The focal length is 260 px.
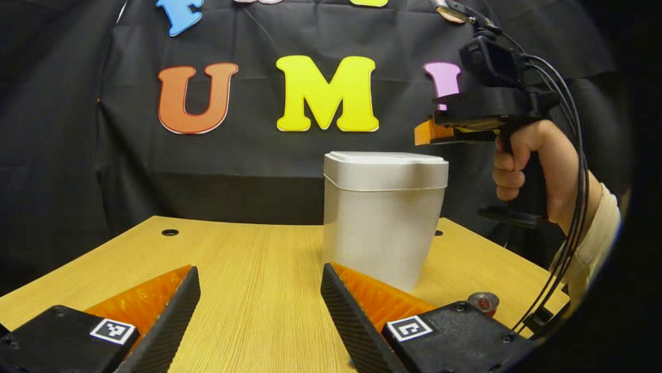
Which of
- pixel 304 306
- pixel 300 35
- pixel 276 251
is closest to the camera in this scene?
pixel 304 306

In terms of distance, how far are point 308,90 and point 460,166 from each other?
663 millimetres

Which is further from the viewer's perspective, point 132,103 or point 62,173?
point 132,103

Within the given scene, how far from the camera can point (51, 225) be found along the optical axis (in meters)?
0.425

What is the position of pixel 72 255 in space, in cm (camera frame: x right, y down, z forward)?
(-86.4, 32.1, 50.3)

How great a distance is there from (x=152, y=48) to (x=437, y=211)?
109.9 cm

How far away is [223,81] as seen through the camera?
757 mm

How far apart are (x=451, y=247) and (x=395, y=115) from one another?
56.5 cm

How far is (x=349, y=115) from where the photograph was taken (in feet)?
2.846

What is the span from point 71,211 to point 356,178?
36.11 inches

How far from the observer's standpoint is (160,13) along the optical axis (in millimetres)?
639

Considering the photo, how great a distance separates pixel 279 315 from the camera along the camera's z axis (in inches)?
14.51

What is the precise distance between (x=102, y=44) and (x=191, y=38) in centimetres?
39.4

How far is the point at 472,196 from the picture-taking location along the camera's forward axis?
926 mm

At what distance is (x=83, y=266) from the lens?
32.1 centimetres

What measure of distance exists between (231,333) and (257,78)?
0.847 m

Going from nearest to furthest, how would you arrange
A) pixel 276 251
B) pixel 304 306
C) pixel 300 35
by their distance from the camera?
pixel 304 306 → pixel 276 251 → pixel 300 35

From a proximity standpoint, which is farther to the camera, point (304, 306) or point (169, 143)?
point (169, 143)

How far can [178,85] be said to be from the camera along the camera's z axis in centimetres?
71.4

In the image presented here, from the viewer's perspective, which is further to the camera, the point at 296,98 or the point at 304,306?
the point at 296,98

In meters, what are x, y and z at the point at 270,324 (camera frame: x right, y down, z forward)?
(-0.078, 0.252, 0.342)

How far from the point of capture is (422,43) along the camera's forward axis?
82.7 cm

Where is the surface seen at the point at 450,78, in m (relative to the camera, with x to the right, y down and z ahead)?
(0.499, -0.445, 0.827)
